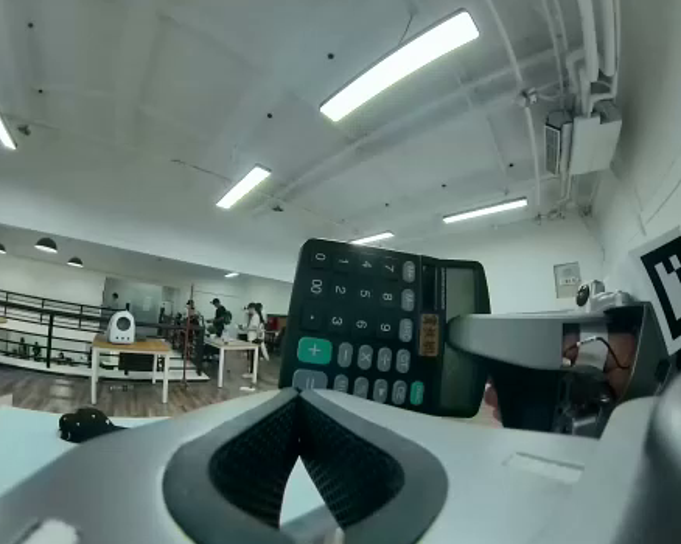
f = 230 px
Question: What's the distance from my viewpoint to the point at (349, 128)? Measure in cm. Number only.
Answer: 269.2

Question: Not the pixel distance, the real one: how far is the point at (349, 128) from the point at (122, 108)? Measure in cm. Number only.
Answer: 293.6

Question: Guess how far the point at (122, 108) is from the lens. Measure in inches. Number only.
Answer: 70.9

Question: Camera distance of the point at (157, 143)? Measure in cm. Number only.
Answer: 254.8

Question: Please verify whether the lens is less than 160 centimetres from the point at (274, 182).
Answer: no

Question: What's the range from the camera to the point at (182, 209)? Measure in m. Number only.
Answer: 3.554

